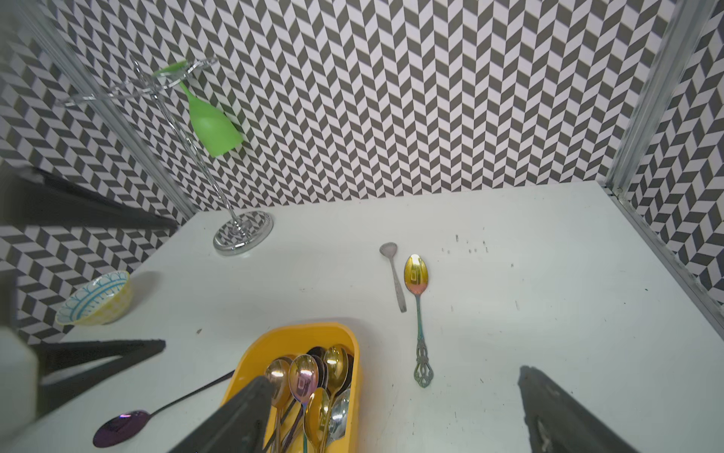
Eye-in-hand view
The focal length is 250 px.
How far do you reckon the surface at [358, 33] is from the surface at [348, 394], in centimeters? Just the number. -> 56
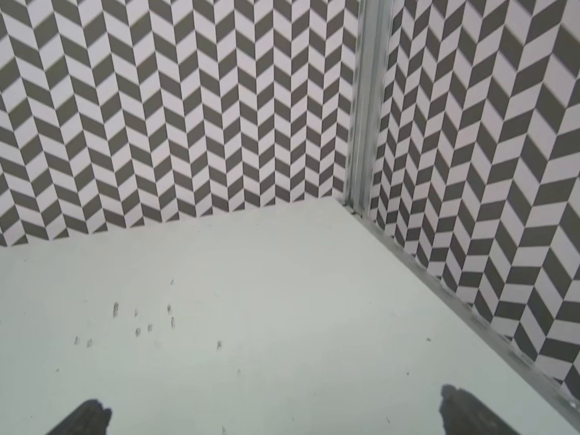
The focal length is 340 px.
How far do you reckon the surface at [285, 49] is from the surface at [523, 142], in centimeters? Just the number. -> 29
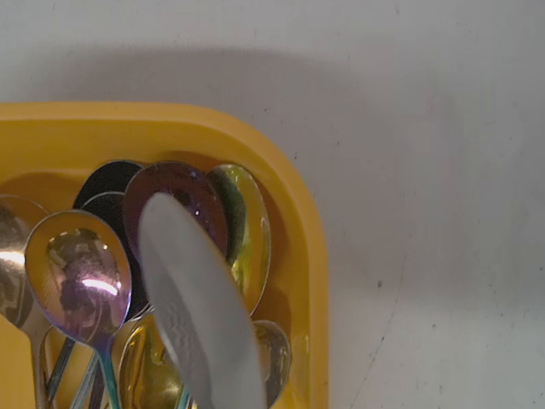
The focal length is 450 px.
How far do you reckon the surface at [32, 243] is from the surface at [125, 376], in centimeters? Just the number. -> 6
